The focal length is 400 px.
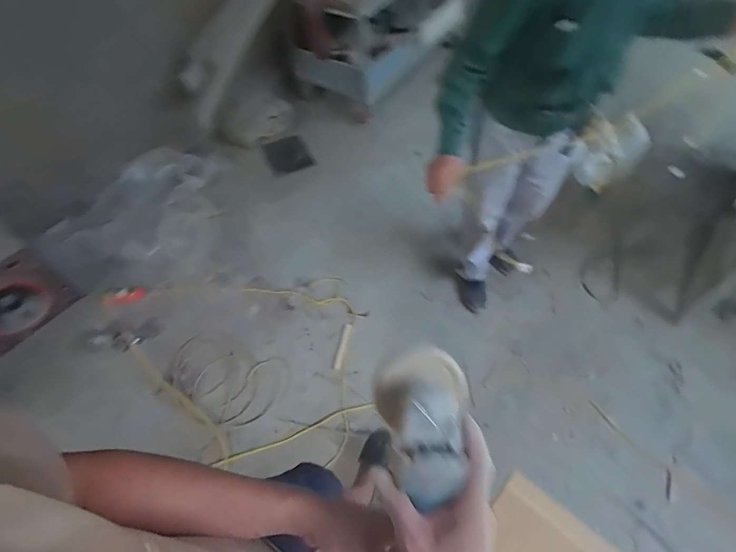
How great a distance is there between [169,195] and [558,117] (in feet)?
5.87

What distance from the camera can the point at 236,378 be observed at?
1585 mm

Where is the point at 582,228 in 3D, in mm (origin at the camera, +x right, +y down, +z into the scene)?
(1102, -242, 2040)

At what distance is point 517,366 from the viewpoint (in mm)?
1585

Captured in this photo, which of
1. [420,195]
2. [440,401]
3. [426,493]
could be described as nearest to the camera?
[426,493]

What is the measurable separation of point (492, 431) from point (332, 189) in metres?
1.39

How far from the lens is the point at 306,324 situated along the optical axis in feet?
5.69

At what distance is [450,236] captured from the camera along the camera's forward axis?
6.463ft

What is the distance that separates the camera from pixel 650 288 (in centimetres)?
177.7

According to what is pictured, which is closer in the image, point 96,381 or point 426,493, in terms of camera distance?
point 426,493

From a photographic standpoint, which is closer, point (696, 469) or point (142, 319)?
point (696, 469)

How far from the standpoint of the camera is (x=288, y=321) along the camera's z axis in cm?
174.4

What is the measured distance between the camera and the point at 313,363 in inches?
64.17

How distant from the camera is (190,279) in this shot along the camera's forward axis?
184.6 centimetres

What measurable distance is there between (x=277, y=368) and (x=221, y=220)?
0.83 m

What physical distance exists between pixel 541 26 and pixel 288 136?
174.0 centimetres

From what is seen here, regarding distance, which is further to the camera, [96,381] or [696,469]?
[96,381]

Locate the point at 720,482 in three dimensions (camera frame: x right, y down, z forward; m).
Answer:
(1.147, 0.672, 1.293)

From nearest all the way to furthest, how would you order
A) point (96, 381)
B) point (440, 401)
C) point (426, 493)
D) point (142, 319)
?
1. point (426, 493)
2. point (440, 401)
3. point (96, 381)
4. point (142, 319)

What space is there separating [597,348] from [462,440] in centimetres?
151.7

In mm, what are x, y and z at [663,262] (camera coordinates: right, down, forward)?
(1343, -61, 1808)

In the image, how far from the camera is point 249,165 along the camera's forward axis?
2180 millimetres

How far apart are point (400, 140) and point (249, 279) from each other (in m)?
1.11
